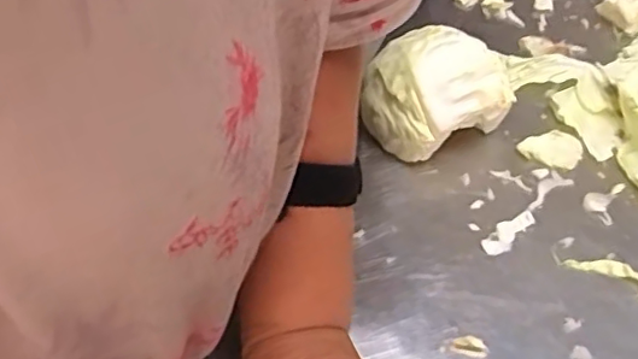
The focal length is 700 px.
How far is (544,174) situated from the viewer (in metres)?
0.458

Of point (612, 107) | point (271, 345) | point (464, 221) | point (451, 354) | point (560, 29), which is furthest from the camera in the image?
point (560, 29)

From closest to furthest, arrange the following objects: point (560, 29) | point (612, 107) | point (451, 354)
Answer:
point (451, 354) < point (612, 107) < point (560, 29)

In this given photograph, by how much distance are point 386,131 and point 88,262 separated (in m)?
0.304

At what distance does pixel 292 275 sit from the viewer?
1.080 ft

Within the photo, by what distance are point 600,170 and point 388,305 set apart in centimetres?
17.5

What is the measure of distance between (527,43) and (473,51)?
4.35 inches

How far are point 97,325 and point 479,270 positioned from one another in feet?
0.845

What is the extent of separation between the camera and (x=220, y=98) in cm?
18.8

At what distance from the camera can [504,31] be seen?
55.8 centimetres

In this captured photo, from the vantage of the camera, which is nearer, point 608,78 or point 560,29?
point 608,78

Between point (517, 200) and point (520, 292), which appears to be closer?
point (520, 292)

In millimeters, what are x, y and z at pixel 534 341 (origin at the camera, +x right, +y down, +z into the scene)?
(118, 89, 385)

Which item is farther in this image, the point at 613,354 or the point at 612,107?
the point at 612,107

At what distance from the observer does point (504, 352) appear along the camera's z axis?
1.249ft

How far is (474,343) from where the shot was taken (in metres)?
0.381

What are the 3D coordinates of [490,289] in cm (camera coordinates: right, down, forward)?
(9.9, 6.4, 40.4)

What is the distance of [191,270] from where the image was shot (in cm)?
21.2

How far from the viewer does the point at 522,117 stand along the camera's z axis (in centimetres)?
49.7

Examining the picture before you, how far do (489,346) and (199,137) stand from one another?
0.834 ft

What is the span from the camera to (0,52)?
0.445 ft

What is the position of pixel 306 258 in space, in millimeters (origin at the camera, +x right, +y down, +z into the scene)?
(-6, 37, 332)

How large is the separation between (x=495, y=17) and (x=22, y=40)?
0.490 meters
